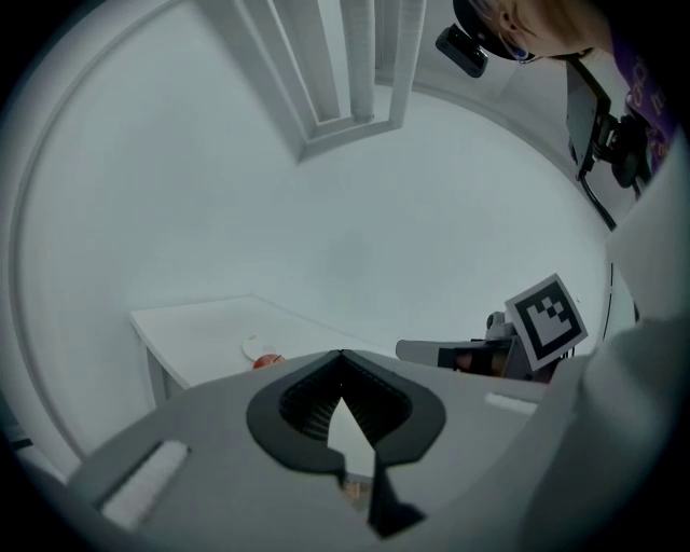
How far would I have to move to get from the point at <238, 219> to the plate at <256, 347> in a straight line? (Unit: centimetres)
About 50.5 centimetres apart.
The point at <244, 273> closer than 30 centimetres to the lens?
no
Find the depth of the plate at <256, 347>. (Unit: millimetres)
I'd say 413 millimetres.
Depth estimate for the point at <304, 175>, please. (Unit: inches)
Close to 33.1 inches.
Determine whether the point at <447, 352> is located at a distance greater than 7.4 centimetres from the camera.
yes
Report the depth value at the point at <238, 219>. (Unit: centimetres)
I'd say 58.2 centimetres.
